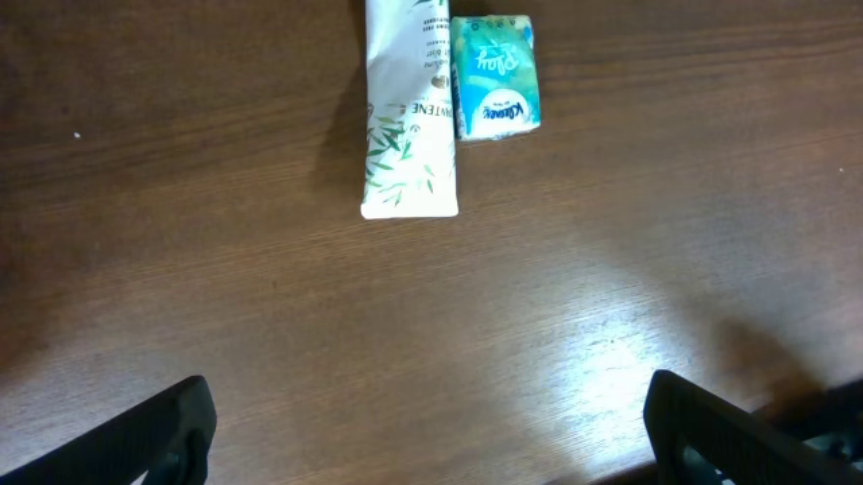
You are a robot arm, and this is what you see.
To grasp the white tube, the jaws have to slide left.
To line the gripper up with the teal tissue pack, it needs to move 4 centimeters right.
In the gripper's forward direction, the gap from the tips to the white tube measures 19 centimeters.
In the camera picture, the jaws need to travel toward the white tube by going up.
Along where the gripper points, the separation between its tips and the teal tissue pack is 23 centimeters.
